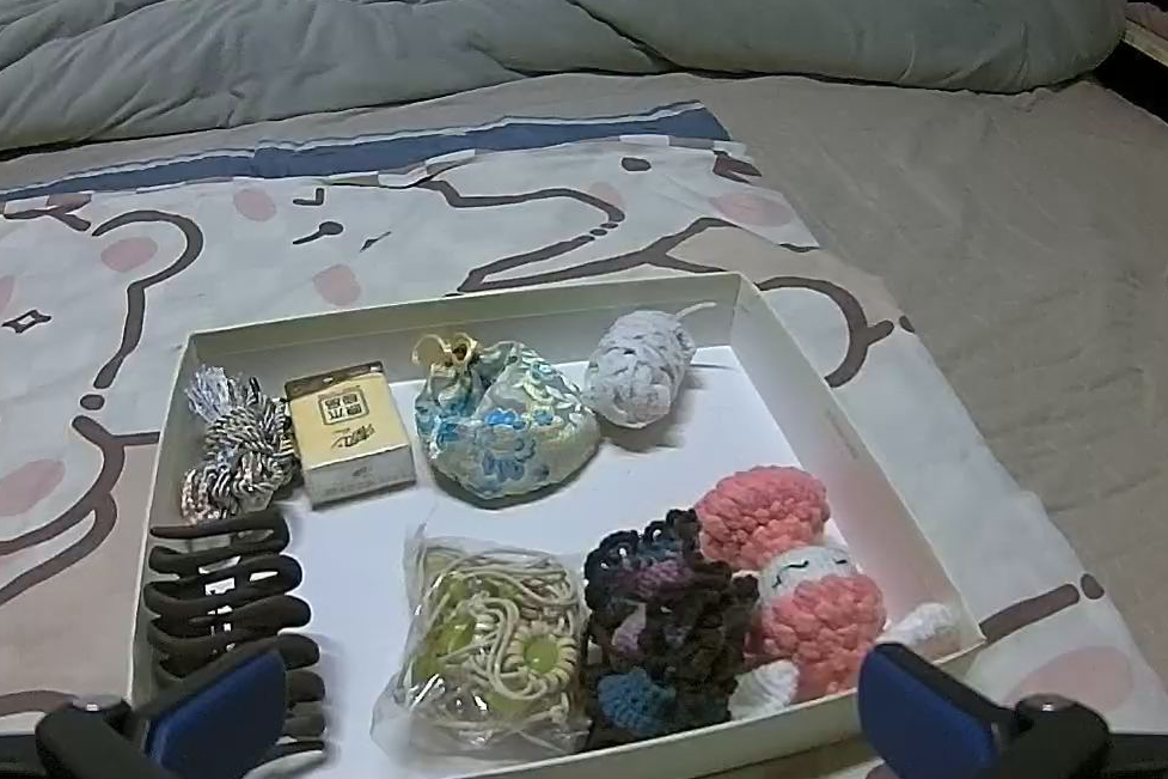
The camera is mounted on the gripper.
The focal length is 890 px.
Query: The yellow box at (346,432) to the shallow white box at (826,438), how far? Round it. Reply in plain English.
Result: The distance is about 0.23 m.
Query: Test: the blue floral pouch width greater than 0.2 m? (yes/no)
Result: No.
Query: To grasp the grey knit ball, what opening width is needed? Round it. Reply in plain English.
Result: Something like 0.05 m.
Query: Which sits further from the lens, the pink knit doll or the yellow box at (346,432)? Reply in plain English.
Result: It's the yellow box.
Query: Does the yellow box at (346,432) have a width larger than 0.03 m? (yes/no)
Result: Yes.
